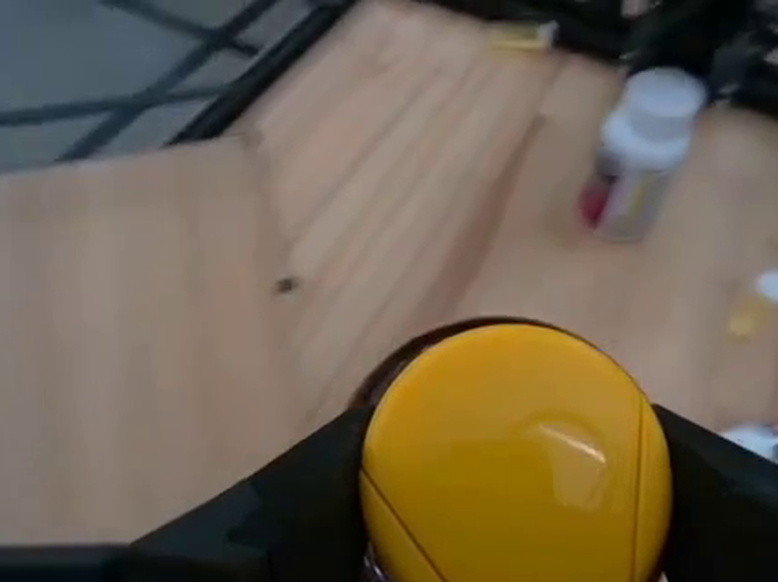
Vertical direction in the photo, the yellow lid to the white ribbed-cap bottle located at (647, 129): up.
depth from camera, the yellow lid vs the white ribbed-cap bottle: closer
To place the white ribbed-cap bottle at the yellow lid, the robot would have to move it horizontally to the left in the image.
